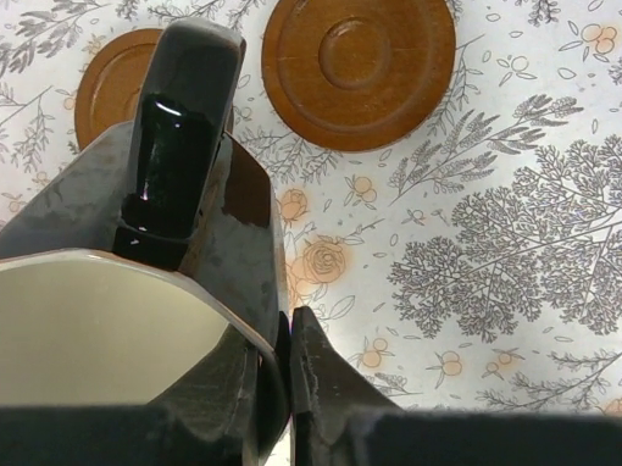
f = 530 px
> Out of the brown saucer near [359, 38] and the handle, which is closer in?
the handle
> The handle width?
1.5 cm
> Quick question, how long is the handle?
4.5 cm
